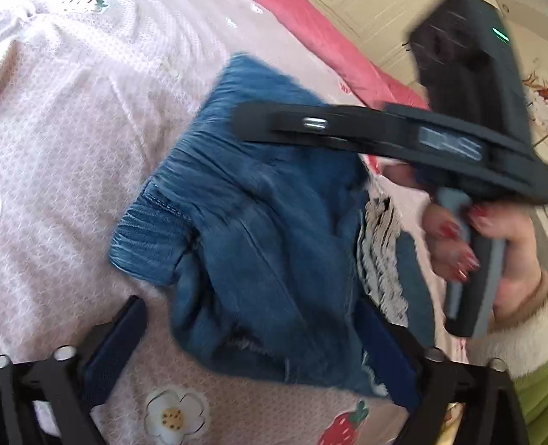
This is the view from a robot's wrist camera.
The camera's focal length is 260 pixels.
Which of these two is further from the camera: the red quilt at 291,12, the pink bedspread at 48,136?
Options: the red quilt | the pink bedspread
the red quilt
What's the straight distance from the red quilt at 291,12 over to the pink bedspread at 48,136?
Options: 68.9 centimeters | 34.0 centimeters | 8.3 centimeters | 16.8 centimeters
68.9 centimeters
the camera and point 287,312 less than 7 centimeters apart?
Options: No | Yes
No
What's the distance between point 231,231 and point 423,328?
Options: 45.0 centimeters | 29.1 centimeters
29.1 centimeters
